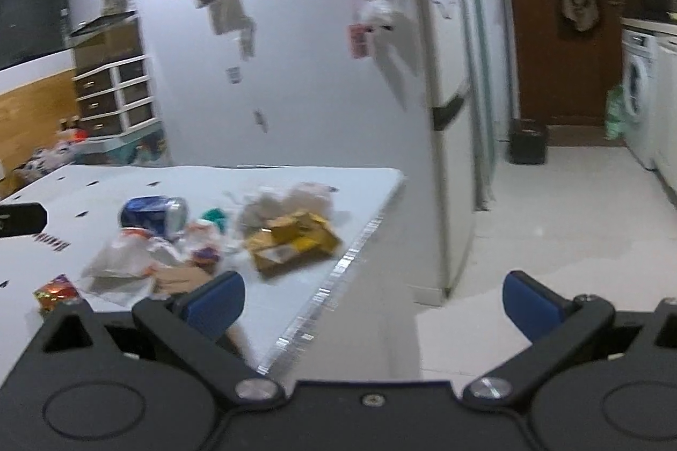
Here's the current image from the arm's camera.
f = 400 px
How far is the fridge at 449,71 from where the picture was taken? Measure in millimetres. 1236 millimetres
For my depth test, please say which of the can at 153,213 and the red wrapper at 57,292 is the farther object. the can
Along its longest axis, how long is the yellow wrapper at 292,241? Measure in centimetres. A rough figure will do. 9 centimetres
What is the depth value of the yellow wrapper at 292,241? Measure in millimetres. 419 millimetres
